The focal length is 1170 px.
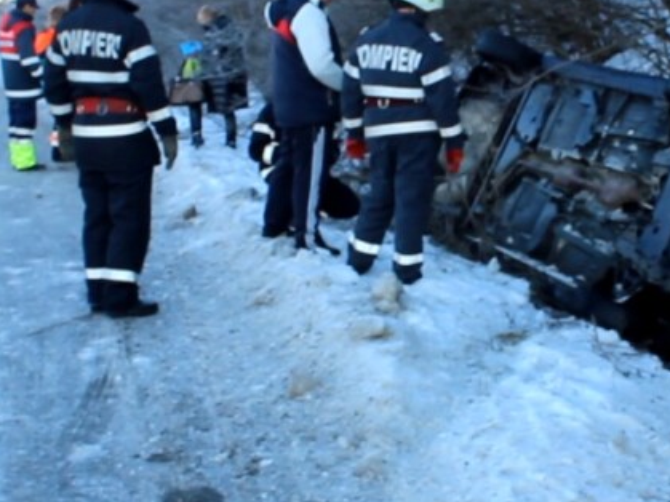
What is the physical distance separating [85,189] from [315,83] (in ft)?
4.87

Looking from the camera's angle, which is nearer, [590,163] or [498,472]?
[498,472]

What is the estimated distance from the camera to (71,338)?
6426mm

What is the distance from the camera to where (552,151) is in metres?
7.38

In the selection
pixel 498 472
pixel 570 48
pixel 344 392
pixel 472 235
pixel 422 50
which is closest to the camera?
pixel 498 472

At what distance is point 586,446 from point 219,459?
1.50 m

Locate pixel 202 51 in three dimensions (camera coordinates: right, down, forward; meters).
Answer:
(-1.38, -2.11, 12.66)

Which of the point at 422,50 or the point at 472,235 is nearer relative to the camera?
the point at 422,50

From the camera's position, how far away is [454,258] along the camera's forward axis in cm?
761

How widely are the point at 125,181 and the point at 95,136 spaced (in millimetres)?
290

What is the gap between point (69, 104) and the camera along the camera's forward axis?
6796 millimetres

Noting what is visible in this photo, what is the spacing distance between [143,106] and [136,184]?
0.45 m

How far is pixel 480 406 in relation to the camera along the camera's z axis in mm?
5049

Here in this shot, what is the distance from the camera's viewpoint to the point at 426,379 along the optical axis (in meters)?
5.33

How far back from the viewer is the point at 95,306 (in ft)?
22.4

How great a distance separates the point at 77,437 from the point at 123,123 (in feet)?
6.55

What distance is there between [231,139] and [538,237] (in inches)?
219

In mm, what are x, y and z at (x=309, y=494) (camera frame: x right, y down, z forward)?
(-93, 942, 4576)

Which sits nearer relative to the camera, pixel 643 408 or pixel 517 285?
pixel 643 408

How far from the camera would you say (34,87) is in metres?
11.6

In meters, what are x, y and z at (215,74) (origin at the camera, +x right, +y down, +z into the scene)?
(-1.22, -1.83, 12.39)

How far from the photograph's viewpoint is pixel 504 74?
8113 mm

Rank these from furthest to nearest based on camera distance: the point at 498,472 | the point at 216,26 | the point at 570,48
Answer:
1. the point at 216,26
2. the point at 570,48
3. the point at 498,472
